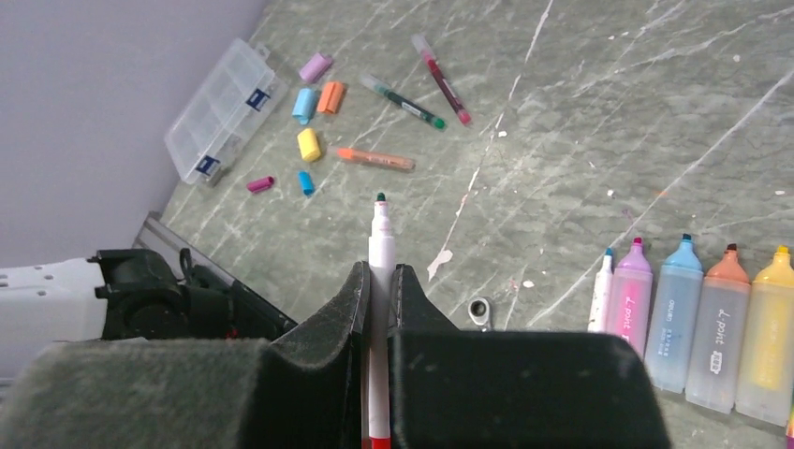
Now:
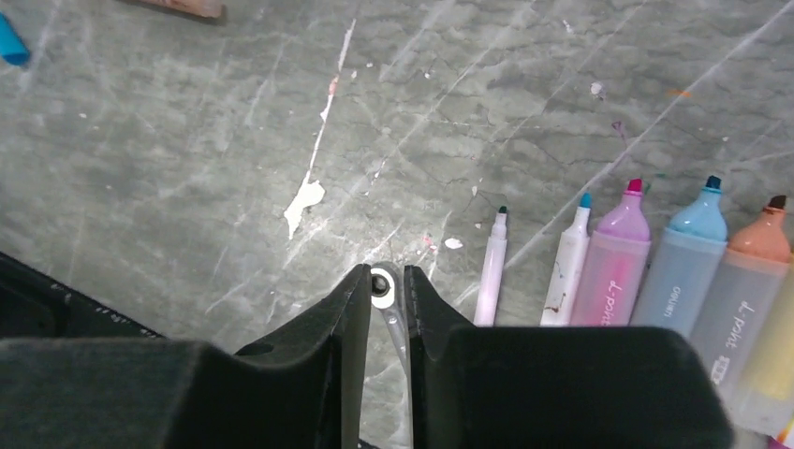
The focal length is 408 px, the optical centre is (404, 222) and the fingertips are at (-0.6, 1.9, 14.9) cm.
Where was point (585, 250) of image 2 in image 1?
[610, 280]
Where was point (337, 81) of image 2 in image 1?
[467, 196]
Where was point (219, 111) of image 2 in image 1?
[401, 213]
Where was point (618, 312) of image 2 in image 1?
[635, 319]
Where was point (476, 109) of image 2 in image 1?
[542, 207]
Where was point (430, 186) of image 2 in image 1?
[515, 249]
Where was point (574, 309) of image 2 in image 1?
[607, 319]
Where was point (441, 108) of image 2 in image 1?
[522, 207]
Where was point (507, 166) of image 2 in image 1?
[561, 236]
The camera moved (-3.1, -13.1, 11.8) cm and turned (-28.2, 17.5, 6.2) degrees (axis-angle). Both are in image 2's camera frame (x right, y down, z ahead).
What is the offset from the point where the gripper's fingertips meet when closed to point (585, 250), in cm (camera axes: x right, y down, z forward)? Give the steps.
Same point in image 1: (610, 280)
Lens distortion: small
Without the rotation = (610, 280) rotated by (28.2, -17.5, -6.2) degrees = (471, 60)
Shift in y = 60 − 250 = -190 px
Pixels from centre = 60 − 222 = -162 px
Depth = (focal length × move down − pixels from centre × move ahead) ÷ shift = (408 × (-13.1) − (-162) × 11.8) ÷ (-190) = (-5344.8 − (-1911.6)) ÷ (-190) = -3433.2 ÷ (-190) = 18.1 cm
Right of the camera = (x − centre x) × depth ÷ focal length = (585 − 404) × 18.1 ÷ 408 = 8.0 cm
Down from the camera = (y − centre y) × depth ÷ focal length = (250 − 222) × 18.1 ÷ 408 = 1.2 cm
From the fingertips = (right, down, depth) − fingertips = (8.0, 1.2, 18.1) − (-0.6, 1.9, 14.9) = (8.6, -0.7, 3.2) cm
Would the fingertips close on that exact spot? no
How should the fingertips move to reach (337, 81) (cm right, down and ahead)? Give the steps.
Same point in image 1: (467, 196)
Lens distortion: small
Without the rotation = (467, 196) rotated by (28.2, -17.5, -6.2) degrees = (322, -34)
Shift in y = -34 − 81 = -115 px
Pixels from centre = -34 − 222 = -256 px
Depth = (focal length × move down − pixels from centre × move ahead) ÷ shift = (408 × (-13.1) − (-256) × 11.8) ÷ (-115) = (-5344.8 − (-3020.8)) ÷ (-115) = -2324 ÷ (-115) = 20.2 cm
Right of the camera = (x − centre x) × depth ÷ focal length = (337 − 404) × 20.2 ÷ 408 = -3.3 cm
Down from the camera = (y − centre y) × depth ÷ focal length = (81 − 222) × 20.2 ÷ 408 = -7.0 cm
From the fingertips = (right, down, depth) − fingertips = (-3.3, -7.0, 20.2) − (-0.6, 1.9, 14.9) = (-2.7, -8.9, 5.3) cm
Would the fingertips close on that exact spot? no
